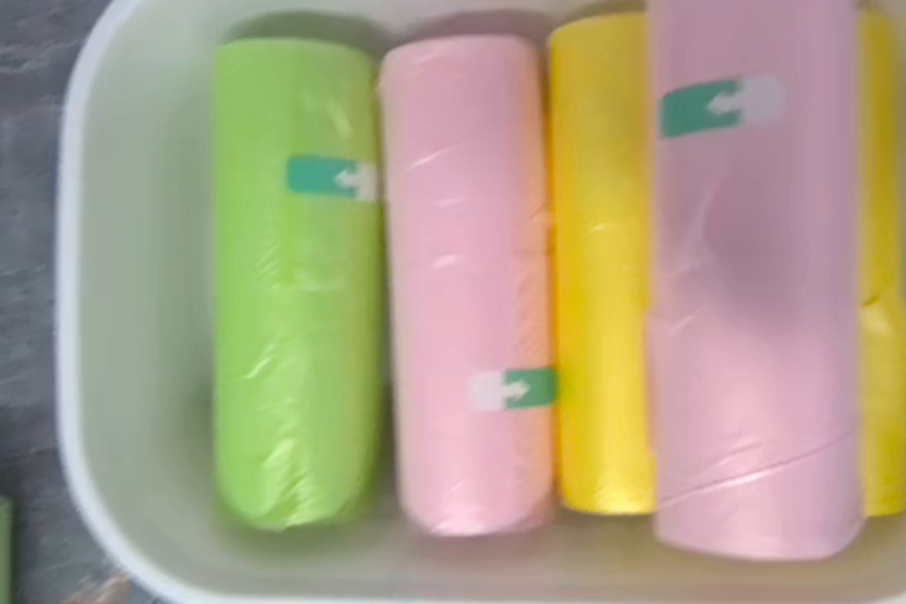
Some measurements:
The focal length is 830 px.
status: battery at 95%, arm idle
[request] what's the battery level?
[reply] 95%
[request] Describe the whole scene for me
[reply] A white bin with rounded corners sits on a dark grey surface. Inside are shiny plastic rolls in green, pink and yellow, with one pink roll in front of the yellow ones. Some of the rolls have small green and white stickers with an arrow.
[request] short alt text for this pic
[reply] Colorful plastic rolls in a white bin
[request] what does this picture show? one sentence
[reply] It shows a white container on a grey surface holding green, pink and yellow plastic rolls, seen from above.
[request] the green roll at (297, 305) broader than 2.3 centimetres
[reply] yes
